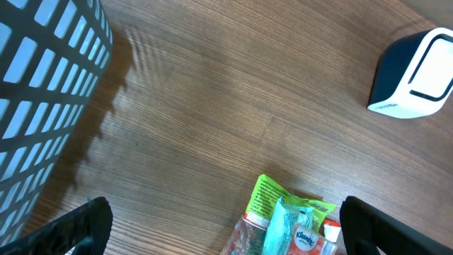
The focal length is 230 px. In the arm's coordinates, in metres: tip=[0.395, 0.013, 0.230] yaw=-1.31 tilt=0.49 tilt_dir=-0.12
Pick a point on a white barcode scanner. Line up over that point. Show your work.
White barcode scanner: at (413, 85)
Going straight down, the gripper lands at: (193, 150)
Gap right in the picture: about 0.308 m
Gap up in the picture: about 0.098 m
Picture right, in the arm's axes = (cos(yaw), sin(yaw)) = (cos(-1.31), sin(-1.31)) = (0.258, -0.966)
Picture up, in the arm's axes = (-sin(yaw), cos(yaw)) = (0.966, 0.258)
Move = gap right * picture right + gap up * picture up = 0.308 * (0.258, -0.966) + 0.098 * (0.966, 0.258) = (0.174, -0.272) m
New position = tip + move = (0.395, 0.013) + (0.174, -0.272) = (0.569, -0.259) m
Distance to move = sqrt(0.174^2 + (-0.272)^2) = 0.323 m
Lined up to begin with (within 0.02 m)? 0.323 >= 0.02, so no
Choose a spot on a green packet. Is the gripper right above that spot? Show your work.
Green packet: at (270, 191)
Going straight down, the gripper lands at: (193, 150)
Gap right in the picture: about 0.110 m
Gap up in the picture: about -0.059 m
Picture right, in the arm's axes = (cos(yaw), sin(yaw)) = (cos(-1.31), sin(-1.31)) = (0.258, -0.966)
Picture up, in the arm's axes = (-sin(yaw), cos(yaw)) = (0.966, 0.258)
Move = gap right * picture right + gap up * picture up = 0.110 * (0.258, -0.966) + (-0.059) * (0.966, 0.258) = (-0.029, -0.121) m
New position = tip + move = (0.395, 0.013) + (-0.029, -0.121) = (0.366, -0.108) m
Distance to move = sqrt((-0.029)^2 + (-0.121)^2) = 0.124 m
Lined up (within 0.02 m)? 0.124 >= 0.02, so no
